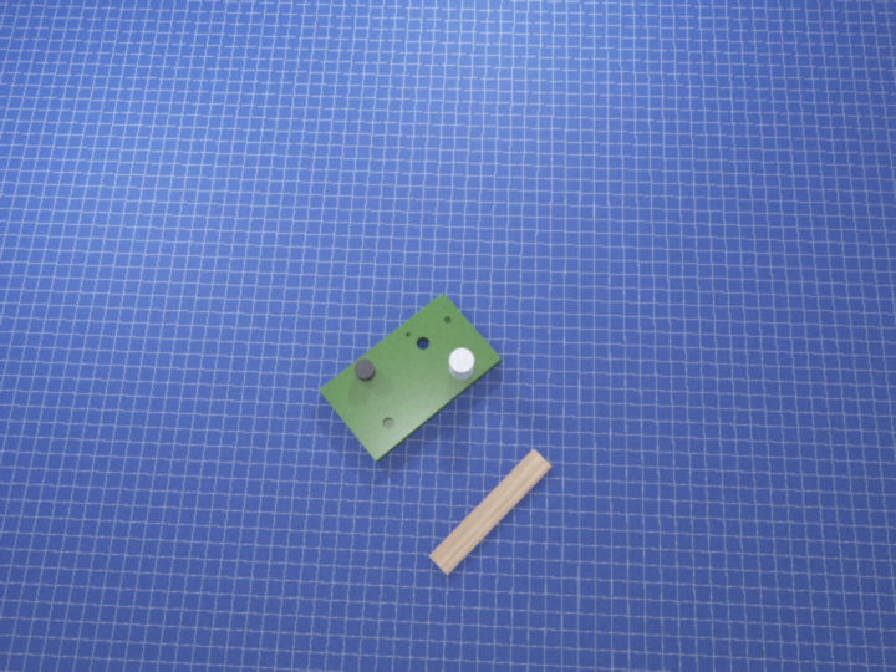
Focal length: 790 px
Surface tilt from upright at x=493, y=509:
90 degrees
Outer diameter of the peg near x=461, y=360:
1.1 inches
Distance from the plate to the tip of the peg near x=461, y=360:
1.6 inches
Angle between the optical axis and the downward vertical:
17 degrees
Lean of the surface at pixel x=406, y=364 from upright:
90 degrees
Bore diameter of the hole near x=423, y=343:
0.6 inches
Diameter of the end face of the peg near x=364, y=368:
0.9 inches
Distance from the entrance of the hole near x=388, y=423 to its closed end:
0.4 inches
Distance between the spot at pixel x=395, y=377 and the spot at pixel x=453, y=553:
8.3 inches
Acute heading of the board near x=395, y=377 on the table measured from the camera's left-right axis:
40 degrees
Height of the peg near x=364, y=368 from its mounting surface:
0.7 inches
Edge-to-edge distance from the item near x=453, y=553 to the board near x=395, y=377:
4.1 inches
